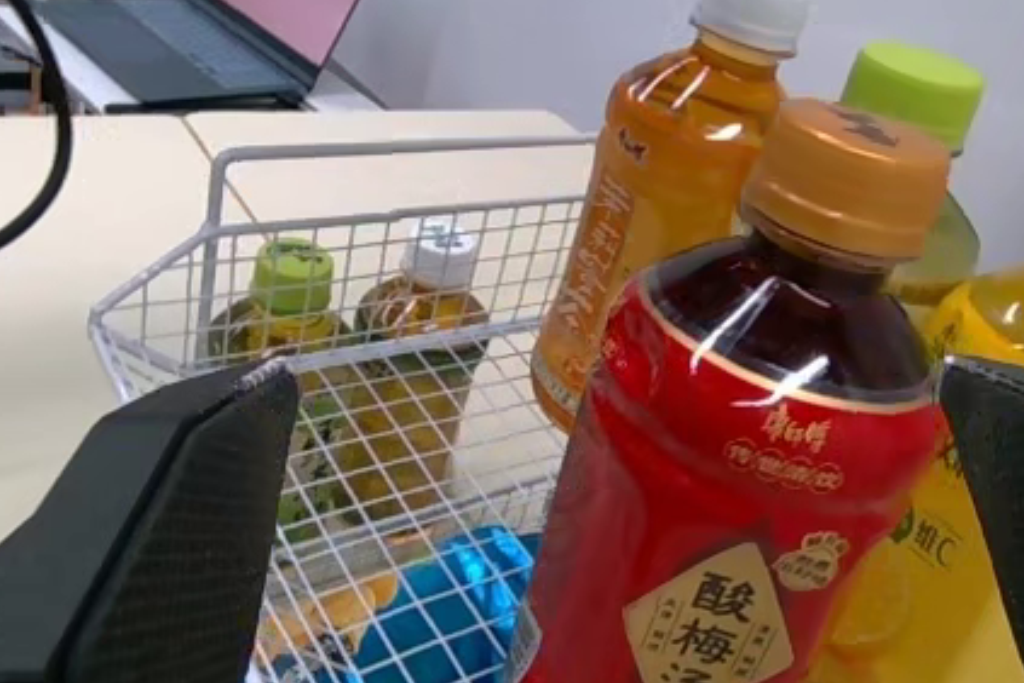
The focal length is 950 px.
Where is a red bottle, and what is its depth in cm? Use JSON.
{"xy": [758, 417], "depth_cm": 14.3}
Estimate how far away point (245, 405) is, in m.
0.09
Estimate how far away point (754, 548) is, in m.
0.15
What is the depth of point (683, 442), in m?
0.15
